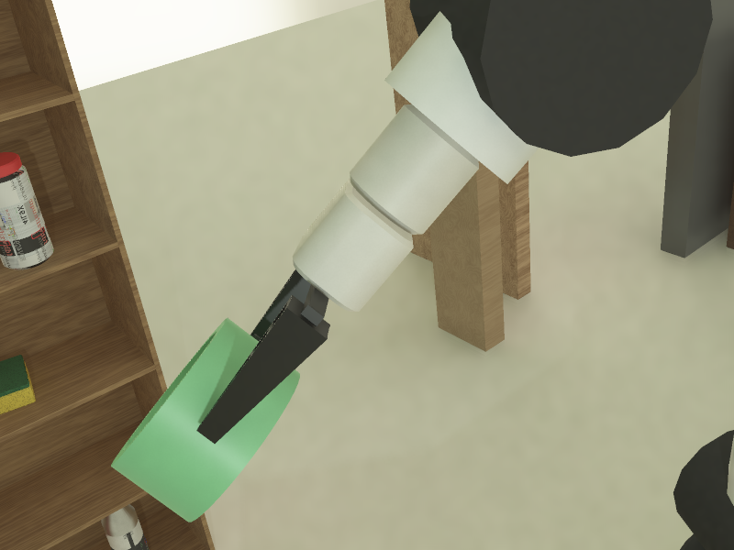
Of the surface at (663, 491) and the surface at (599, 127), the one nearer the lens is the surface at (599, 127).
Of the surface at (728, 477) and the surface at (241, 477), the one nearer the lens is the surface at (728, 477).
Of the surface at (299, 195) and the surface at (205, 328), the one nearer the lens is the surface at (205, 328).
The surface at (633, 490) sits 1.54 metres from the camera.
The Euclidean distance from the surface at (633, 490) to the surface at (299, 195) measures 1.67 metres.
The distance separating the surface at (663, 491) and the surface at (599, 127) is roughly 1.35 metres.
